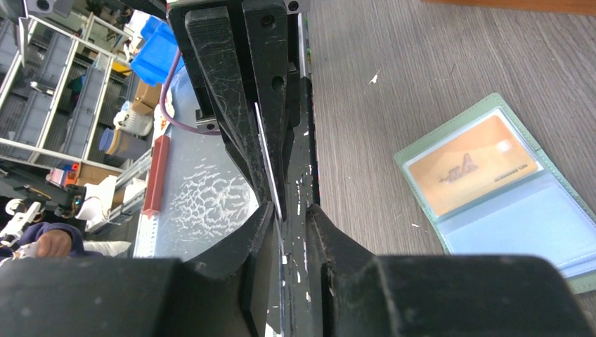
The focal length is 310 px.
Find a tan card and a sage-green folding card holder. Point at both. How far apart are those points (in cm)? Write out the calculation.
Tan card: at (483, 159), depth: about 25.5 cm
Sage-green folding card holder: at (530, 219), depth: about 23.0 cm
Gap across the image: about 5.1 cm
Depth gap = 25.5 - 23.0 = 2.5 cm
Straight-line distance = sqrt(gap across the image^2 + depth gap^2) = sqrt(5.1^2 + 2.5^2) = 5.7 cm
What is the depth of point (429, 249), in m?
0.281
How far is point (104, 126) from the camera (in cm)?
371.1
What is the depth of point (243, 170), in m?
0.211
